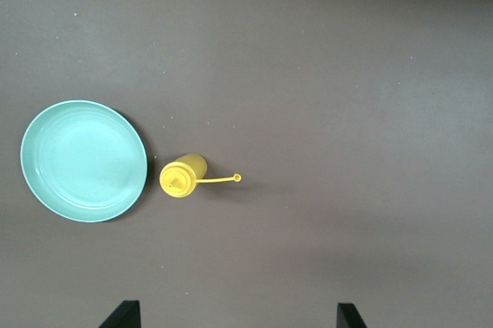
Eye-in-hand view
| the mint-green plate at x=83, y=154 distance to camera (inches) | 21.7 |
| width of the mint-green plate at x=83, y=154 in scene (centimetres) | 19.7 |
